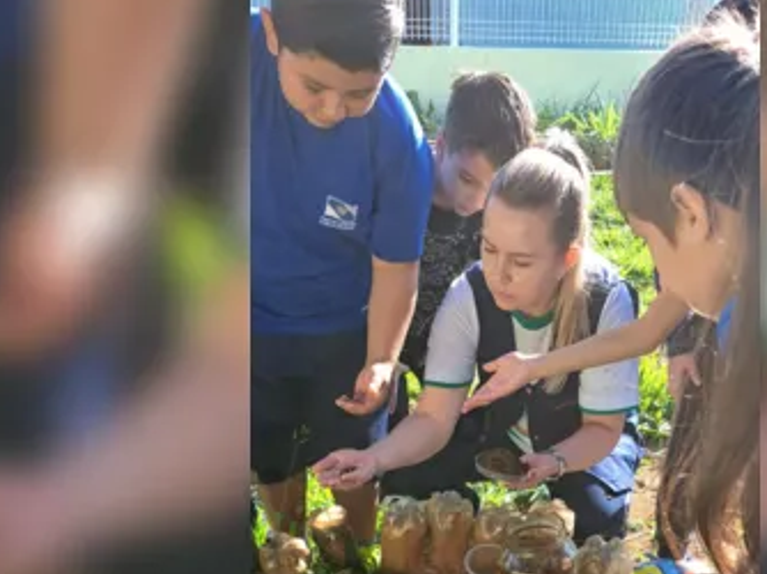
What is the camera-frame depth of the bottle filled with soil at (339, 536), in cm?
227.0
